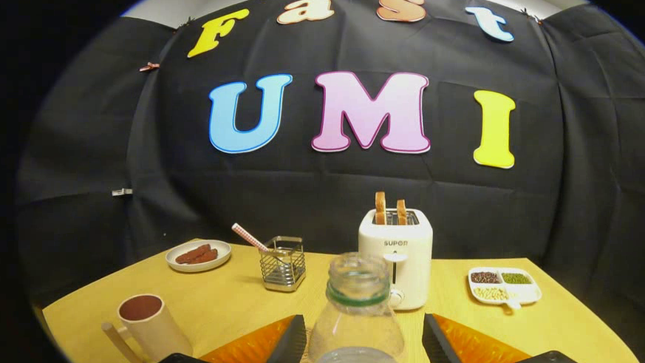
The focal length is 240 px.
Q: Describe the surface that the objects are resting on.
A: The objects are on a light wood-coloured table.
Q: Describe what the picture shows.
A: A gripper is at a clear bottle on a table with a toaster holding bread, a mug, a wire basket and dishes of food, in front of a black backdrop with colourful letters.
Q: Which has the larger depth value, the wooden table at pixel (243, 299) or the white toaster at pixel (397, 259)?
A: the wooden table
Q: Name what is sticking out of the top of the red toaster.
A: The toaster is white, not red; slices of bread are sticking out.
